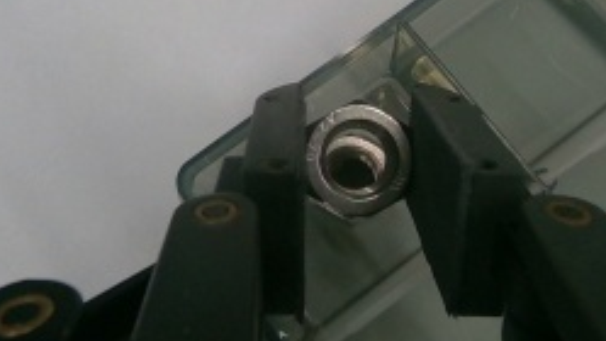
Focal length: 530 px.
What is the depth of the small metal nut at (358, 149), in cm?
9.6
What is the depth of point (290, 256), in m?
0.076
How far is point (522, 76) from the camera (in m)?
0.159
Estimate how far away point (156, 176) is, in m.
0.161
